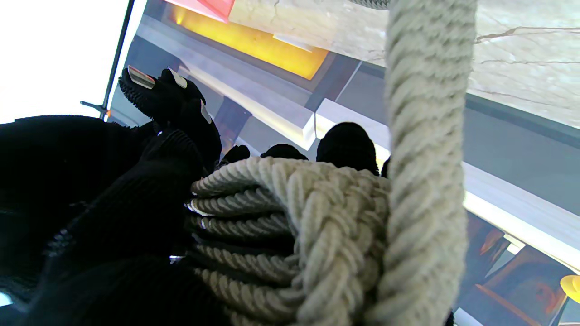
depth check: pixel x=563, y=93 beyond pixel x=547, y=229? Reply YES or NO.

NO

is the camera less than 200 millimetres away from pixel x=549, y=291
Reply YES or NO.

NO

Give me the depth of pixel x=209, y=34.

694 millimetres

